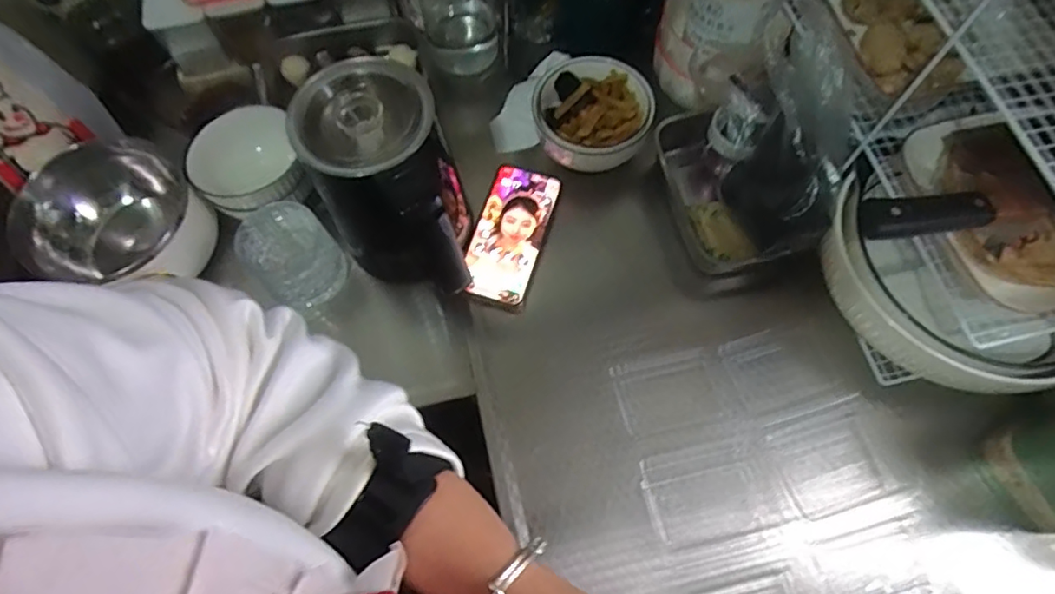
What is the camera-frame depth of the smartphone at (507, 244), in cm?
61.1
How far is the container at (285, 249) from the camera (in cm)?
57.0
